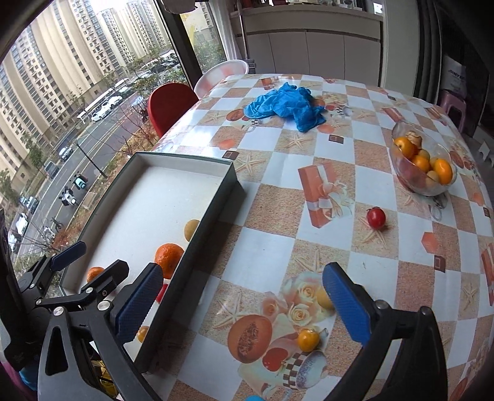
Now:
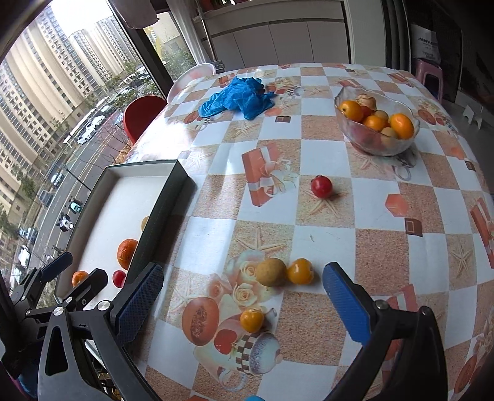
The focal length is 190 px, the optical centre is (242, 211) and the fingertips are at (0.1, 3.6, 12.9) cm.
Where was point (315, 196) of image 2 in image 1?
[369, 225]
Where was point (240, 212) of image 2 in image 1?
[300, 231]
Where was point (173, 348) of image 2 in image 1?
[212, 364]
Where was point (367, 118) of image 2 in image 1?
[415, 157]
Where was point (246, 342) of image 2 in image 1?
[296, 360]
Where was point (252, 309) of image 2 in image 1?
[308, 330]
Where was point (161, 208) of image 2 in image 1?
[212, 213]
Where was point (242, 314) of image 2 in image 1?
[299, 334]
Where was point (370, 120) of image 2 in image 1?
[418, 159]
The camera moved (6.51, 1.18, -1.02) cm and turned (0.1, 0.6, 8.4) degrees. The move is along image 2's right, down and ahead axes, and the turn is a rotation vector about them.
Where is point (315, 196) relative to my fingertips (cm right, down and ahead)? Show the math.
Match in image 1: (369, 225)
Lens distortion: too large to triangulate
Depth by eye ≈ 19.5 cm
Right of the camera ≈ 7.9 cm
Down from the camera ≈ -1.6 cm
Offset = (right, down, depth) − fingertips = (7.9, -1.6, 19.5) − (0.1, 3.6, 12.9) = (7.8, -5.2, 6.6) cm
Between the fingers? no
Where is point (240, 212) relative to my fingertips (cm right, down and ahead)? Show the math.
Match in image 1: (300, 231)
Lens distortion: small
Corrected for the turn = (300, 231) rotated by (-0.1, -0.6, -8.4) degrees = (300, 223)
Shift in x = 300 − 240 = 60 px
Pixels from centre = 300 − 242 = 58 px
Depth = (focal length × move right − pixels from centre × move ahead) ÷ shift = (190 × 6.51 − 58 × (-1.02)) ÷ 60 = (1236.9 − (-59.16)) ÷ 60 = 1296.06 ÷ 60 = 21.6 cm
Right of the camera = (x − centre x) × depth ÷ focal length = (240 − 242) × 21.6 ÷ 190 = -0.2 cm
Down from the camera = (y − centre y) × depth ÷ focal length = (212 − 211) × 21.6 ÷ 190 = 0.1 cm
Offset = (right, down, depth) − fingertips = (-0.2, 0.1, 21.6) − (0.1, 3.6, 12.9) = (-0.3, -3.5, 8.7) cm
Between the fingers? no
